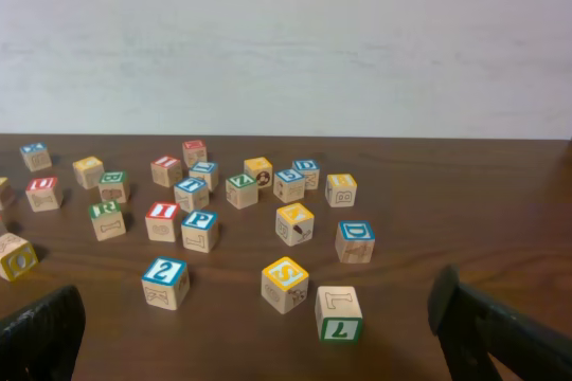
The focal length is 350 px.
Question: Should the end effector go left or right so it's aligned with the yellow-faced cube near [283, 275]?
Answer: right

Question: How far the fingers are from the green-faced cube near [337, 306]? Answer in cm. No need to be exact.
Answer: about 18 cm

Question: Is the gripper going to be short of the yellow-faced cube near [283, 275] even after moving 39 cm in the direction it points? Answer yes or no.
Answer: no

